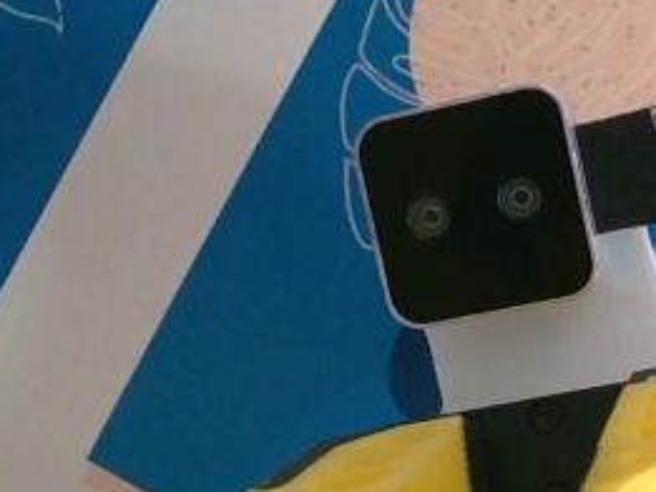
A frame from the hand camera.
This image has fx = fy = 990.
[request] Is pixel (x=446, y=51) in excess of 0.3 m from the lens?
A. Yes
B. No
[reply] A
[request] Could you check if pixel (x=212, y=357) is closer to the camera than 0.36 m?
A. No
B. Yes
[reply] A
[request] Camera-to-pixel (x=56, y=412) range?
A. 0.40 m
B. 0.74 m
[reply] B
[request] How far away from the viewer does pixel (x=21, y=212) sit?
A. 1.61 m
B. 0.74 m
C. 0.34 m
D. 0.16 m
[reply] B
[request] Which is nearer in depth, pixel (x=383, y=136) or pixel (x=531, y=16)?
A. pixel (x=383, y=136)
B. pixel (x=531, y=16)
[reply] A
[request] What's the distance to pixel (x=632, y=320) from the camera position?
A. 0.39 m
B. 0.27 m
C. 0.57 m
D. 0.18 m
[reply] D
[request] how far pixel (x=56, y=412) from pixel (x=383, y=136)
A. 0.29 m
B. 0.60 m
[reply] B
